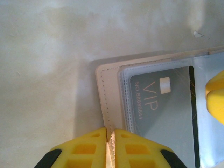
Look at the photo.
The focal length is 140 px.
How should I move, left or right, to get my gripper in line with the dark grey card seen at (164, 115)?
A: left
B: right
B
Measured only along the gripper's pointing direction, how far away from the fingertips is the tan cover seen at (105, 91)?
11 mm
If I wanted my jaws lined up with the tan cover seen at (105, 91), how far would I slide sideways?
4 mm to the left
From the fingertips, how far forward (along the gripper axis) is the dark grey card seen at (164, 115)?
11 mm
